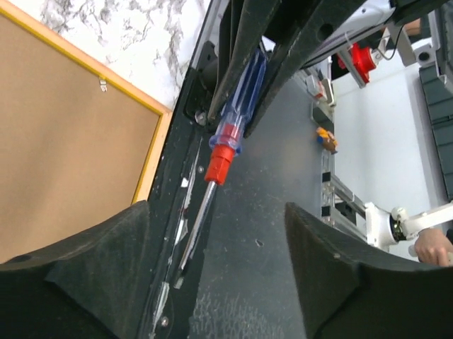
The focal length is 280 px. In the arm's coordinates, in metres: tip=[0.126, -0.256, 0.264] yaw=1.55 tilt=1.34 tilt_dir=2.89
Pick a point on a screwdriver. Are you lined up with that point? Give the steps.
Screwdriver: at (236, 113)
Where the gripper would land if it went straight down: (74, 245)
Offset right in the picture ≈ 0.010 m
Offset up in the picture ≈ 0.061 m
Picture right, in the arm's axes = (cos(yaw), sin(yaw)) = (cos(1.55), sin(1.55)) = (0.021, 1.000)
Picture up, in the arm's axes = (-sin(yaw), cos(yaw)) = (-1.000, 0.021)
Move = offset right * picture right + offset up * picture up = 0.010 * (0.021, 1.000) + 0.061 * (-1.000, 0.021) = (-0.061, 0.011) m
Goal = tip + move = (0.126, -0.256) + (-0.061, 0.011) = (0.065, -0.245) m
Length of the move = sqrt((-0.061)^2 + 0.011^2) = 0.062 m
Lined up (within 0.02 m)? 0.062 >= 0.02, so no
